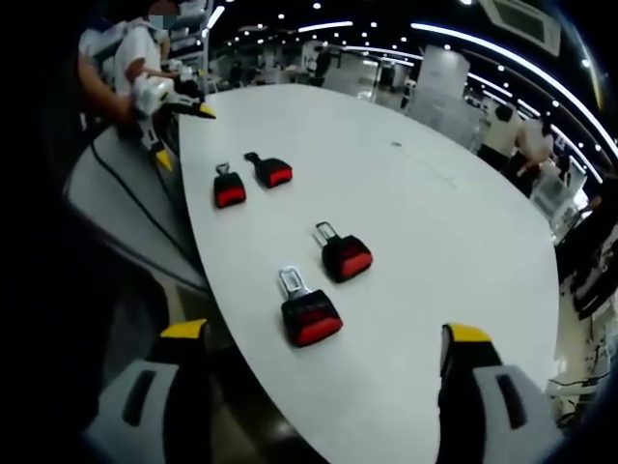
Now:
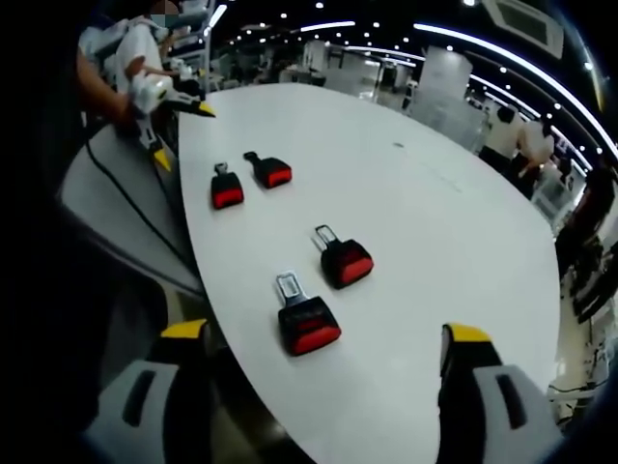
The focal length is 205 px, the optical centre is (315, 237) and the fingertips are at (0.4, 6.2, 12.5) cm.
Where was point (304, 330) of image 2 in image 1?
[307, 321]
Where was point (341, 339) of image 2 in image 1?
[343, 331]
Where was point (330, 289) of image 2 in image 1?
[331, 283]
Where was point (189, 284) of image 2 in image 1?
[194, 281]
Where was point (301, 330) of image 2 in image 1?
[304, 321]
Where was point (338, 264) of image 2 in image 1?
[338, 259]
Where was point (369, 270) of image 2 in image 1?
[368, 264]
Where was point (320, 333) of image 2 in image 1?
[322, 324]
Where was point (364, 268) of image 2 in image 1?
[364, 262]
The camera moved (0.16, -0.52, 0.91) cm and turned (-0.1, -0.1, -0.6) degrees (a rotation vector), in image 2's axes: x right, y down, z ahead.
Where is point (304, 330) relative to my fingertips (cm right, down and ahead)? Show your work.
Same point in image 1: (307, 321)
Lens distortion: small
Without the rotation = (307, 321) rotated by (0.1, 0.1, 0.6) degrees = (306, 320)
Shift in y = 320 - 330 = -10 px
Pixels from centre = 320 - 237 = 83 px
Depth = (focal length * move down - pixels from centre * move ahead) / shift = (205 * (-0.52) - 83 * 0.91) / (-10) = (-106.6 - 75.53) / (-10) = -182.13 / (-10) = 18.2 cm
Right of the camera: about -1.0 cm
Down from the camera: about 8.9 cm
From the fingertips = (right, down, depth) - fingertips = (-1.0, 8.9, 18.2) - (0.4, 6.2, 12.5) = (-1.4, 2.7, 5.7) cm
Would closing now pinch that exact spot? no
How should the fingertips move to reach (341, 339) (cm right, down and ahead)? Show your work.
Same point in image 1: (343, 331)
Lens distortion: small
Without the rotation = (343, 331) rotated by (0.1, 0.1, 0.6) degrees = (342, 331)
Shift in y = 331 - 339 = -8 px, too small to triangulate
Depth: about 19.3 cm
Right of the camera: about 2.7 cm
Down from the camera: about 10.6 cm
From the fingertips = (right, down, depth) - fingertips = (2.7, 10.6, 19.3) - (0.4, 6.2, 12.5) = (2.3, 4.4, 6.8) cm
Would closing now pinch that exact spot? no
